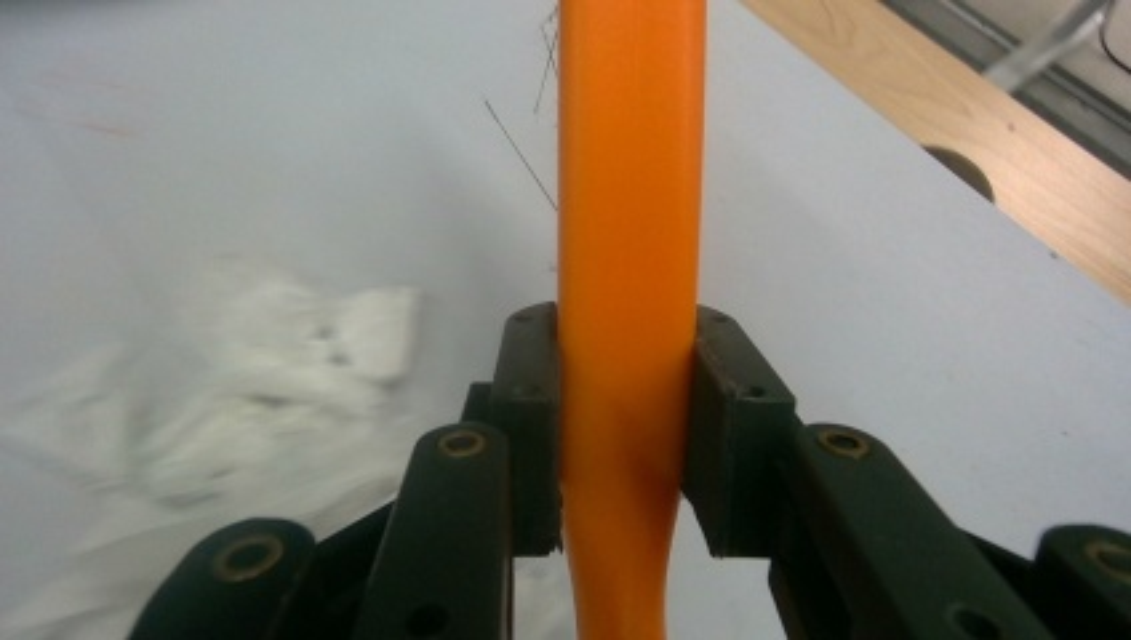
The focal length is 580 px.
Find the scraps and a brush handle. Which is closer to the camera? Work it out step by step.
Scraps: at (268, 361), depth ~ 19.7 cm
Brush handle: at (630, 201), depth ~ 8.5 cm
Depths: 8.5 < 19.7
Closer to the camera: brush handle
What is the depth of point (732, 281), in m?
0.227
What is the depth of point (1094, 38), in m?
1.214
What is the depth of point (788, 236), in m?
0.238
